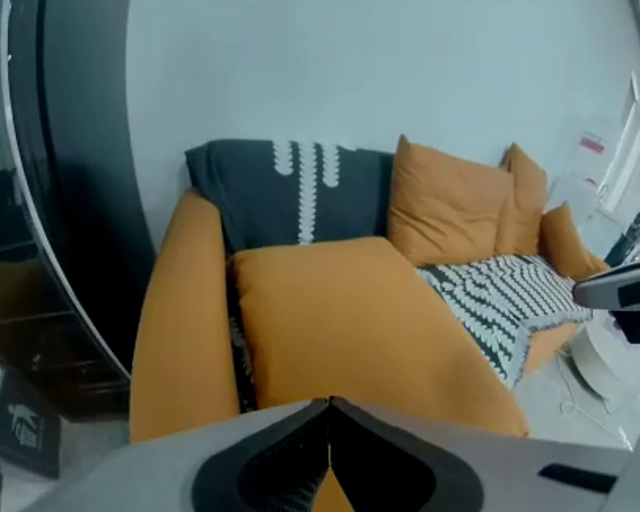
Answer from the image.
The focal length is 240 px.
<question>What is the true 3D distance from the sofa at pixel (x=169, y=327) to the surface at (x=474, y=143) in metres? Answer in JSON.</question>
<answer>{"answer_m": 1.147}</answer>
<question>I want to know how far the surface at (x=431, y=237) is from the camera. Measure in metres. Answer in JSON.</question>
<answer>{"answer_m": 0.668}</answer>
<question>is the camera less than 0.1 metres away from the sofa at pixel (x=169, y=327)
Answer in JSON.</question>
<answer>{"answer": false}</answer>
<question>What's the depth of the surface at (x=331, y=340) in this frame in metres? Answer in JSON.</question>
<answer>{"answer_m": 0.281}</answer>
